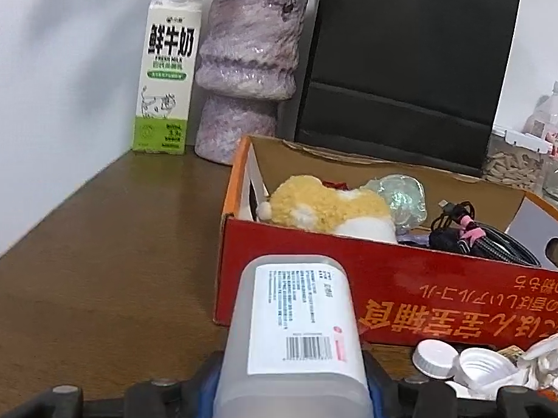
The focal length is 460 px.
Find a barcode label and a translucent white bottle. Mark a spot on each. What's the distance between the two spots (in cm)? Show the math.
Barcode label: at (300, 348), depth: about 11.6 cm
Translucent white bottle: at (293, 409), depth: about 10.0 cm
Difference across the image: about 1.1 cm
Depth difference = 11.6 - 10.0 = 1.6 cm
Total distance = sqrt(difference across the image^2 + depth difference^2) = sqrt(1.1^2 + 1.6^2) = 1.9 cm
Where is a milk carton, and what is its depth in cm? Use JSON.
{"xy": [172, 38], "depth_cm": 53.5}
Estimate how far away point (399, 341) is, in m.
0.282
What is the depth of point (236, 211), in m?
0.252
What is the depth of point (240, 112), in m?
0.565
